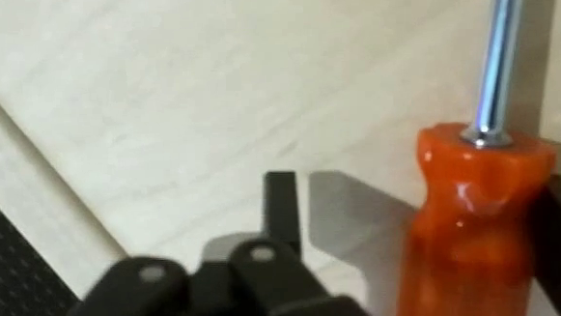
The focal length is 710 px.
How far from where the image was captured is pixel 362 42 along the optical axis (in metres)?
0.160

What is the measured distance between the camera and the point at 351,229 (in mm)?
178

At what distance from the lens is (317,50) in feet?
0.530

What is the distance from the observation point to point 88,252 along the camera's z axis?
0.186 m

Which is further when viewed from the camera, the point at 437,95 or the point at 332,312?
the point at 437,95

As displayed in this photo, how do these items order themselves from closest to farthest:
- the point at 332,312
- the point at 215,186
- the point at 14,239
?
the point at 332,312
the point at 215,186
the point at 14,239

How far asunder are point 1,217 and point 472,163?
98.3cm

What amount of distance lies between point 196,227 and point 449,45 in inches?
3.03

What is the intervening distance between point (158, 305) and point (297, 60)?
0.243 ft

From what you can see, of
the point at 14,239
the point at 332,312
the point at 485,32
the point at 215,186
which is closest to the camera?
the point at 332,312

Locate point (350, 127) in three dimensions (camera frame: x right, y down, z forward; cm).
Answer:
(1.7, -0.7, 16.8)

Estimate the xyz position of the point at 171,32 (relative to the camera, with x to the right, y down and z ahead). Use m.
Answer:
(-0.025, -0.029, 0.163)

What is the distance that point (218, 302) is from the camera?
0.118 meters

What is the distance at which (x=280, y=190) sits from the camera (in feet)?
0.496

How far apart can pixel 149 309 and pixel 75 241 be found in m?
0.085

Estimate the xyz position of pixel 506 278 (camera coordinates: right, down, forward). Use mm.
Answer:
(49, 26, 153)

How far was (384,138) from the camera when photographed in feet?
0.552

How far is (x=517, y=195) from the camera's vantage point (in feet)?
0.491

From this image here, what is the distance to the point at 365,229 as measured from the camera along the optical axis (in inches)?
7.00

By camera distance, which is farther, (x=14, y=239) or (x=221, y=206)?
(x=14, y=239)

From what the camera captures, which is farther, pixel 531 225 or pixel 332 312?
pixel 531 225
